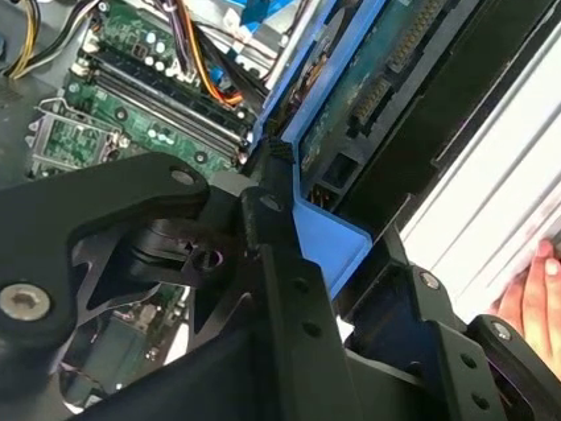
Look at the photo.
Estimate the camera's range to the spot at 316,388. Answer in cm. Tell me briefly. Around 6.9 centimetres.
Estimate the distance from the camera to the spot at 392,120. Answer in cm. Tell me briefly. Maybe 12.2 centimetres.
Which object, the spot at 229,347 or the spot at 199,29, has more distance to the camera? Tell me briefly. The spot at 199,29.
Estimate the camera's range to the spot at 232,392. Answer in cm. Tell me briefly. Maybe 7.2 centimetres.
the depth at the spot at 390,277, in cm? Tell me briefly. Roughly 12.6 centimetres.
